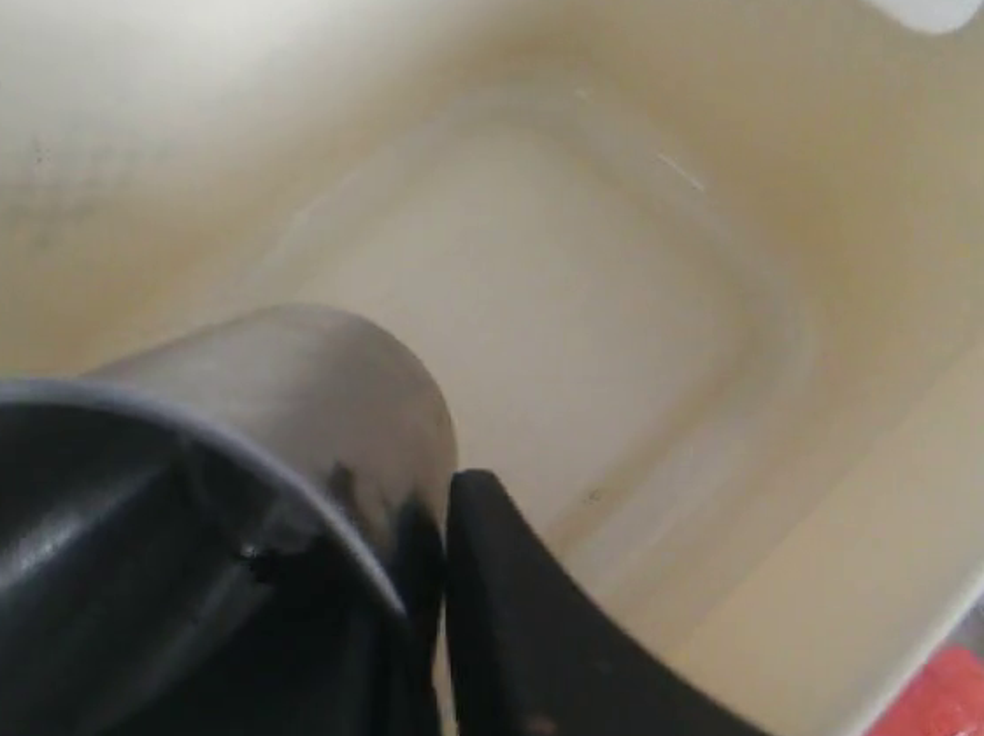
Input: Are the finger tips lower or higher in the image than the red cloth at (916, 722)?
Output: Higher.
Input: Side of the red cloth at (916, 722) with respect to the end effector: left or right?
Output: Right.
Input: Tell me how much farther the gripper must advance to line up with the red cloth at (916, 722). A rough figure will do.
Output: 0.03 m.
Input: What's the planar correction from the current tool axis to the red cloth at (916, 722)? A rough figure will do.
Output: 0.10 m to the right / 0.06 m down.
